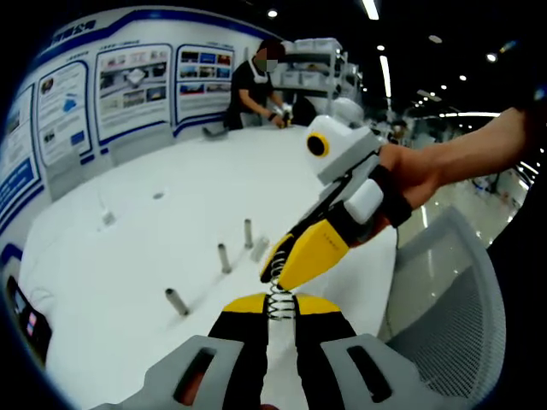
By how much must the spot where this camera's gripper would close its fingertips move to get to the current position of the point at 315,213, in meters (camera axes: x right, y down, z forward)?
(0.034, -0.055, 0.054)

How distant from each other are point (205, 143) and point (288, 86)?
1.802m

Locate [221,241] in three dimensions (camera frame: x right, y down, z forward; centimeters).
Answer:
(-10.3, 6.0, 32.8)

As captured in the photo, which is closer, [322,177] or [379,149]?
[379,149]

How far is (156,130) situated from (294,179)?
1990 millimetres

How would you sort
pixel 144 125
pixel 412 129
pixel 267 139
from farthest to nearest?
pixel 412 129 > pixel 144 125 > pixel 267 139

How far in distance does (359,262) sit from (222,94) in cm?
275.0

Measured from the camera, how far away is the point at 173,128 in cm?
183.3

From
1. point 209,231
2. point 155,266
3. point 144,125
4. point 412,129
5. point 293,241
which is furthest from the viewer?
point 412,129

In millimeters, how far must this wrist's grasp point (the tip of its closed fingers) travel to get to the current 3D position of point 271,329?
127

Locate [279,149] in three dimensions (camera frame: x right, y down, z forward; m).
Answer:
(0.014, -0.302, 0.877)

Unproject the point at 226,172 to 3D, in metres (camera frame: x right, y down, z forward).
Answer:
(-0.170, -0.123, 0.592)

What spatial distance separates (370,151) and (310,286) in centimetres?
20.7

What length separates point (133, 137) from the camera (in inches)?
56.69

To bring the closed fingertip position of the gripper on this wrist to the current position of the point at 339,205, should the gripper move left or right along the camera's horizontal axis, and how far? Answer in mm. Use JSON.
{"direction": "right", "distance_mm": 40}

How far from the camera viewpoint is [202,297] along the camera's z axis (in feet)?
0.745

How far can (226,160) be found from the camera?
702 millimetres

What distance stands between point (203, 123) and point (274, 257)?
2593mm

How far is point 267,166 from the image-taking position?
66.1 centimetres

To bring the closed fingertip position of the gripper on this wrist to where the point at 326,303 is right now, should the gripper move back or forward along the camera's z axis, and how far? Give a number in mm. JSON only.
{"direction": "back", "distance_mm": 27}

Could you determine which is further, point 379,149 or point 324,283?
point 324,283

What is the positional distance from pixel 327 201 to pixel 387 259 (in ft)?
0.788

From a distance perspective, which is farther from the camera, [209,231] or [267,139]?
[267,139]

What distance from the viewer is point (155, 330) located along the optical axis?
6.48 inches

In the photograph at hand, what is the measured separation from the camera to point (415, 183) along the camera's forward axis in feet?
0.514

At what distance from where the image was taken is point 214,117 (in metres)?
2.279

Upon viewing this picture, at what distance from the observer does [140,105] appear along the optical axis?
4.351 ft
